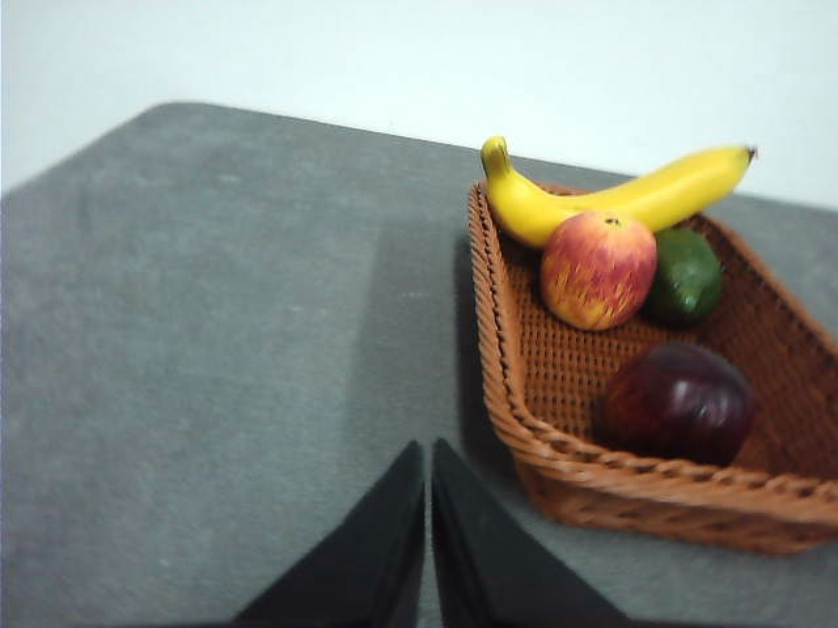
A helper must lay a rope straight from the camera to one object. Which requires the shortest rope, the dark green fruit near [684, 275] or the plum near [680, 402]?
The plum
Does a band rising from the image's bottom edge touch the apple near [599, 268] before it touches the plum near [680, 402]?
No
